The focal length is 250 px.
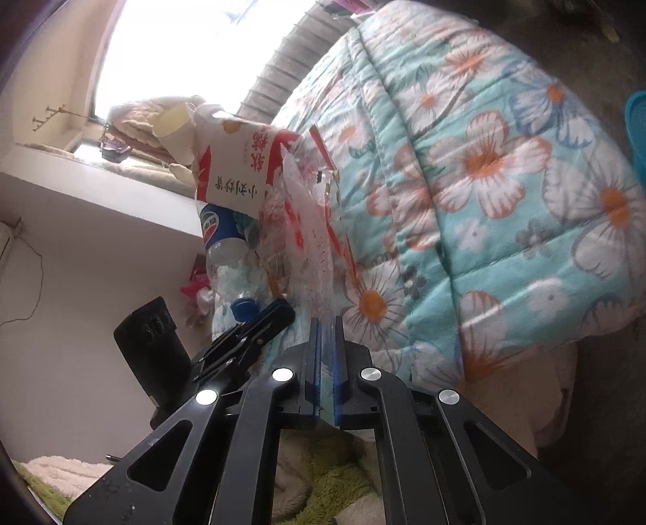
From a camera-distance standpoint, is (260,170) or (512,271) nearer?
(512,271)

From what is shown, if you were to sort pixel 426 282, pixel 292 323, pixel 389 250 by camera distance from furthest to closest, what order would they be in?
pixel 292 323 → pixel 389 250 → pixel 426 282

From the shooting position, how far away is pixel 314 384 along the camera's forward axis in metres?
0.078

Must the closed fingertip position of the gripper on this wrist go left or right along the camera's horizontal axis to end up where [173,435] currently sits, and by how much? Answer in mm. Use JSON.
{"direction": "left", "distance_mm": 47}

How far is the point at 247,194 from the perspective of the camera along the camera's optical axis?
0.276 meters

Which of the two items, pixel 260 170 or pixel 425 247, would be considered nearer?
pixel 425 247

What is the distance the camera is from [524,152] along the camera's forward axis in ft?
0.302

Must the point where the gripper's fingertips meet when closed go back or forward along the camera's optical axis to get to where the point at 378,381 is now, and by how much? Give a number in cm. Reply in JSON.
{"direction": "back", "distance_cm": 5.5}

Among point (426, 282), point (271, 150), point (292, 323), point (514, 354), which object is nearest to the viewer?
point (514, 354)

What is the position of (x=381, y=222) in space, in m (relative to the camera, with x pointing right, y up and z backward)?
(0.034, 0.029, -0.162)

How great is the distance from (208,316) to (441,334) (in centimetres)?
150.2

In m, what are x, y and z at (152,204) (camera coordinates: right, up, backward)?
(-1.028, 0.352, -1.133)

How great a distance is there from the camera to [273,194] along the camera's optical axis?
26.3 centimetres

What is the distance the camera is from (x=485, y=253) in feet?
0.345

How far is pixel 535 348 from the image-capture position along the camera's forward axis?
2.95 inches

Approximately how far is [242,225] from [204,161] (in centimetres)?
10.1

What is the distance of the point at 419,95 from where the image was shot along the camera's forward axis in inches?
6.44

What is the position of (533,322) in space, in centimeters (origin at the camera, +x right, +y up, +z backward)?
(8.8, -2.5, -7.9)

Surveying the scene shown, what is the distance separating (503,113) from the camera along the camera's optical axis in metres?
0.103

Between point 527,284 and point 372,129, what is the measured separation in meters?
0.175

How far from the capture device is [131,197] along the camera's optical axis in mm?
1050

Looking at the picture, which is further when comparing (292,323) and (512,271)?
(292,323)

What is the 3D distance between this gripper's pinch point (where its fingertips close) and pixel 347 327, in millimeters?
38

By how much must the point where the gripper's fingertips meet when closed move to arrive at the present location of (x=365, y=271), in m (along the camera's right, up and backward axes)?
(0.022, 0.033, -0.037)

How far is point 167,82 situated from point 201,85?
42.6cm

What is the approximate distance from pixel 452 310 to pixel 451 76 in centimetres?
18.1

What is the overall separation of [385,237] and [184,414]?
5.66 inches
